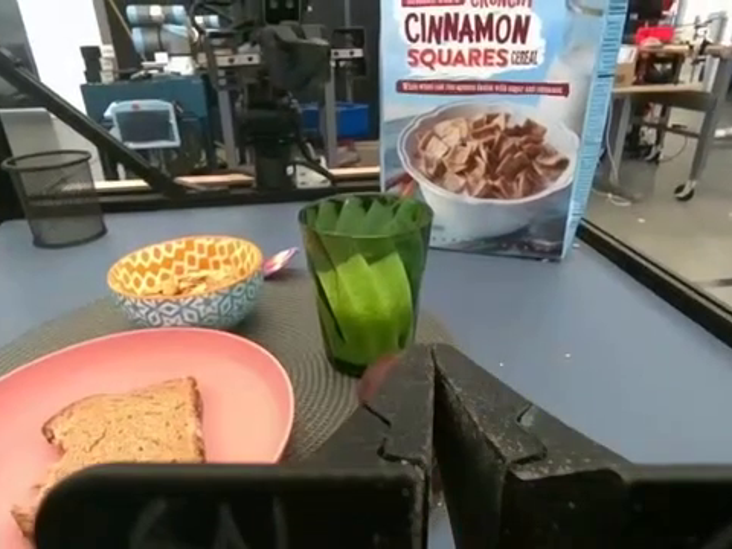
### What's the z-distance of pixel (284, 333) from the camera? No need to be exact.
16 inches

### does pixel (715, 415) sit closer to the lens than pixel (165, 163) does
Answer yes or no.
yes

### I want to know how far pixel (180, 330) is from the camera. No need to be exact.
14 inches

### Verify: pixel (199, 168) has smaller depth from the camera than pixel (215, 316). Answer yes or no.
no

